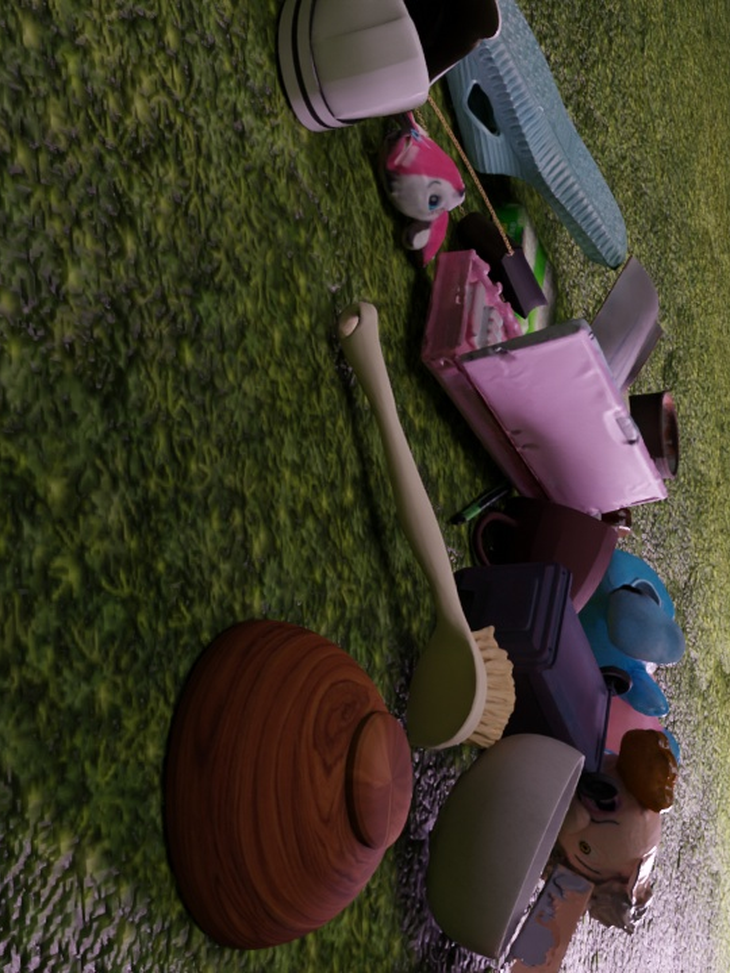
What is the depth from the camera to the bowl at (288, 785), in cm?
56.1
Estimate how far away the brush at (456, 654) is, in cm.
71.4
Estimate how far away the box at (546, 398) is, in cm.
86.4
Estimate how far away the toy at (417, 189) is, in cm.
78.6
